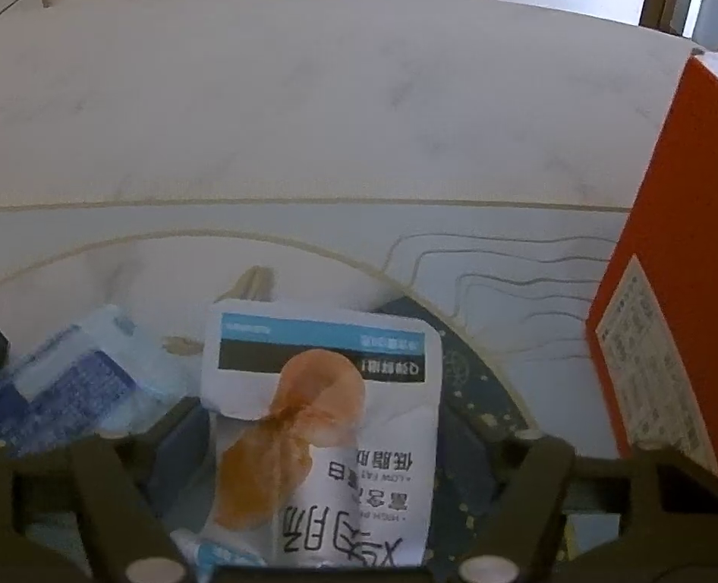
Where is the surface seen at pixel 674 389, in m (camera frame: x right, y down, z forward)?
(0.087, 0.027, 0.137)

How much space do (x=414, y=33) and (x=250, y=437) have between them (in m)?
0.33

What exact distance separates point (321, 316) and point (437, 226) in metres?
0.10

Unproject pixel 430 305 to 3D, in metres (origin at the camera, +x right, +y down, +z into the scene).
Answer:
(0.026, 0.005, 0.205)

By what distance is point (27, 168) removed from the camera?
0.26 meters

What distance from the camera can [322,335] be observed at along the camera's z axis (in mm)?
148

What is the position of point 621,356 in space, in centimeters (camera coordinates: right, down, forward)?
(8.6, 2.1, 16.9)

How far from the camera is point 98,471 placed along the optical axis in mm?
78

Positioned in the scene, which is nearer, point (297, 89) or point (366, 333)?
point (366, 333)

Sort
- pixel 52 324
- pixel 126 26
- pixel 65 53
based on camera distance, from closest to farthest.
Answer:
pixel 52 324 < pixel 65 53 < pixel 126 26

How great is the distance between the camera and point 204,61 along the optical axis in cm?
33.6

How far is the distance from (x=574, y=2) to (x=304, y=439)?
120.5 cm

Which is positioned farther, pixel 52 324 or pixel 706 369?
pixel 52 324

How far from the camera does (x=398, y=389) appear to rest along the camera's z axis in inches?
5.83

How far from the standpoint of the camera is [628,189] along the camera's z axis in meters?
0.26

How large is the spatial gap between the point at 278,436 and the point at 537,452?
0.224 feet

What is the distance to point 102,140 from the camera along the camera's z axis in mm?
273

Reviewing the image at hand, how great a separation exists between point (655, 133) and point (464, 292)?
19.7 centimetres

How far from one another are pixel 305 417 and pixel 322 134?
0.18m

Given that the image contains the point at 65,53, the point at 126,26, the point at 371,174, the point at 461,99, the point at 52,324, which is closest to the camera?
the point at 52,324

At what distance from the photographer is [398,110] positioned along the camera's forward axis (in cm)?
29.8

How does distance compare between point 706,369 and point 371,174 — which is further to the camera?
point 371,174

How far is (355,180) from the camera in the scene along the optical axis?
253mm
